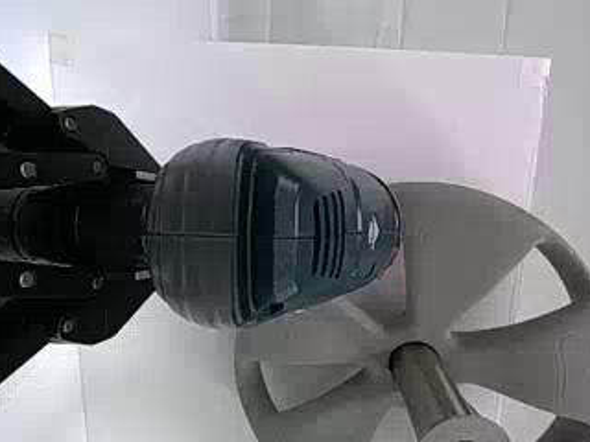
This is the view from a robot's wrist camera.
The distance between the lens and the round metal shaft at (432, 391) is 247 mm.
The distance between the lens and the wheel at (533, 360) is 271 mm.
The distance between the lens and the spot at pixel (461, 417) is 207 mm.
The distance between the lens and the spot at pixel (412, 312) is 295 mm.
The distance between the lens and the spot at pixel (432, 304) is 285 mm.
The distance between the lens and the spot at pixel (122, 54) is 325 mm.
